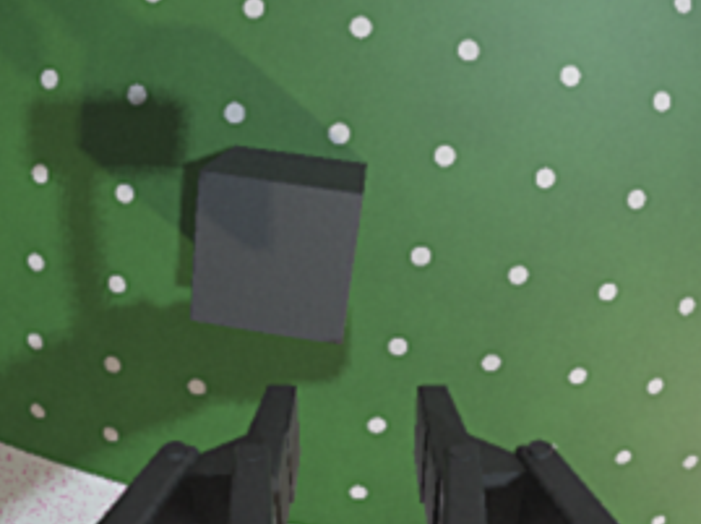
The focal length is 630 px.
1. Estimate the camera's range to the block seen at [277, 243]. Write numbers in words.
seventeen centimetres
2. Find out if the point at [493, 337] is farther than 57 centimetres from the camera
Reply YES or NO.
NO
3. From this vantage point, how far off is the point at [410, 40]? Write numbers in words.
twenty centimetres
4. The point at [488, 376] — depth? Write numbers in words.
twenty-four centimetres
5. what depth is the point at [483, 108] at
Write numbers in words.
twenty centimetres
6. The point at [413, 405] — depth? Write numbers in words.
twenty-four centimetres
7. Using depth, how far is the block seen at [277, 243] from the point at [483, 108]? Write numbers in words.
nine centimetres
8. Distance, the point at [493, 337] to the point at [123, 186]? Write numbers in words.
fifteen centimetres
